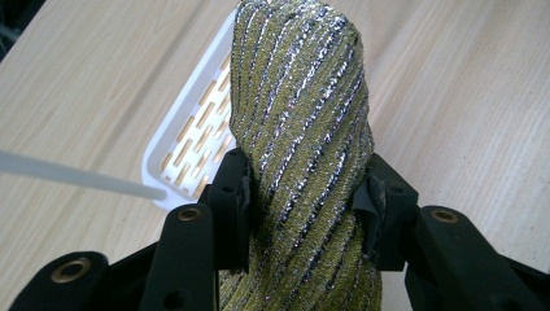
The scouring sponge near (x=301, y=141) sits 3 inches from the camera.
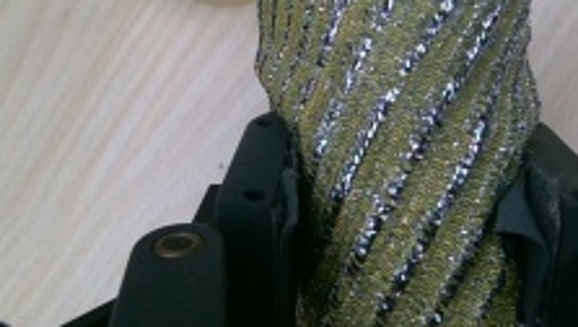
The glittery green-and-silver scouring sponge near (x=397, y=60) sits 3 inches from the camera.
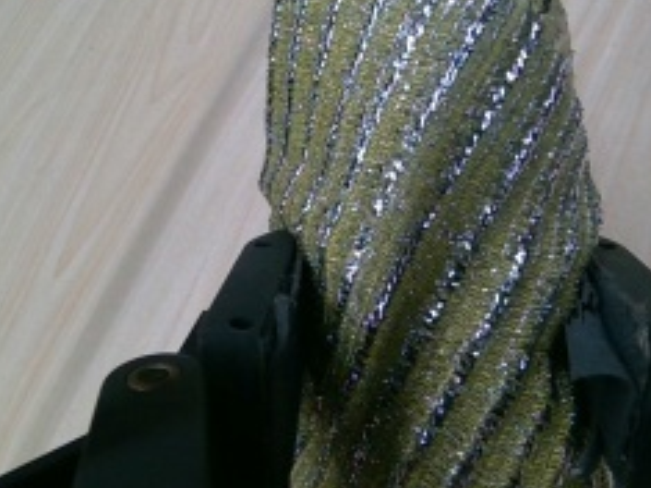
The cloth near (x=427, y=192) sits 3 inches from the camera.
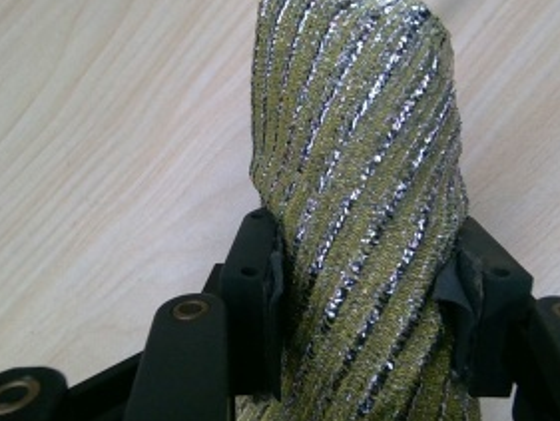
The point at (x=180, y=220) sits 7 inches from the camera.
